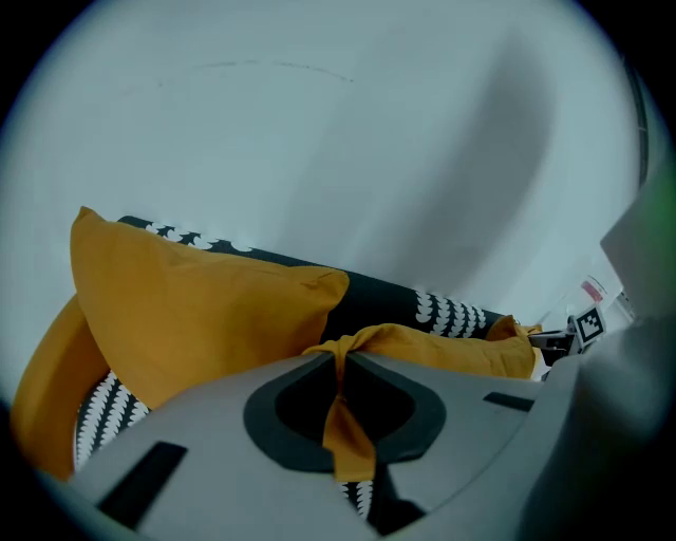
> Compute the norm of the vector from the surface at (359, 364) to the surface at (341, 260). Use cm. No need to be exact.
roughly 22 cm
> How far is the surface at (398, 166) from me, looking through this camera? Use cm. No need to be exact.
roughly 20 cm
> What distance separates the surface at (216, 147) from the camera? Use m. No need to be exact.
roughly 0.17 m
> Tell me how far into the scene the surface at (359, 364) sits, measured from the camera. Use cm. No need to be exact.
roughly 9 cm
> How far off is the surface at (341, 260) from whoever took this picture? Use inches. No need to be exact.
roughly 12 in
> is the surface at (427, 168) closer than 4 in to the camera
no
